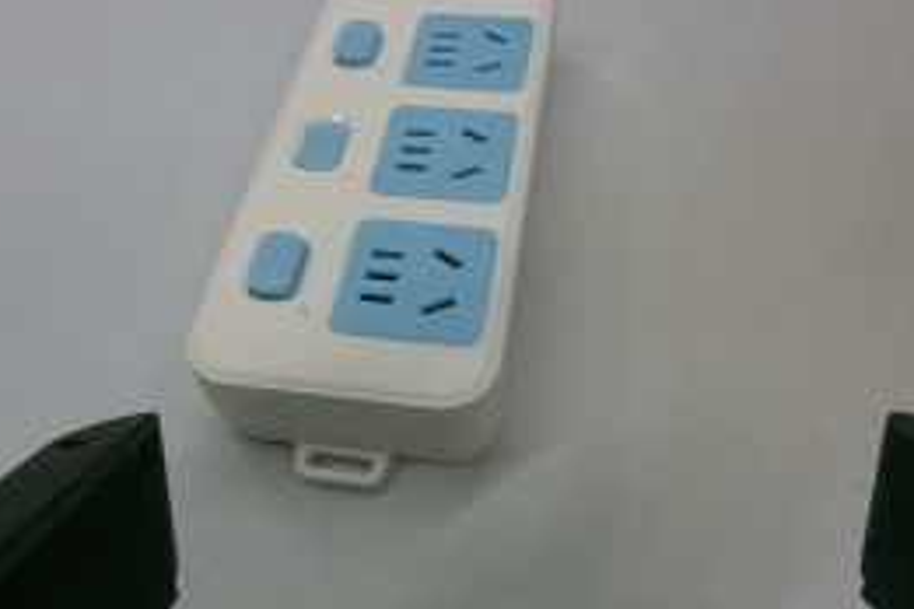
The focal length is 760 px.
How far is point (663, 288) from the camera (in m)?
0.210
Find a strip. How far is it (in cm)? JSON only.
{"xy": [376, 232], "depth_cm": 18.8}
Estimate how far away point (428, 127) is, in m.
0.206
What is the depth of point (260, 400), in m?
0.174
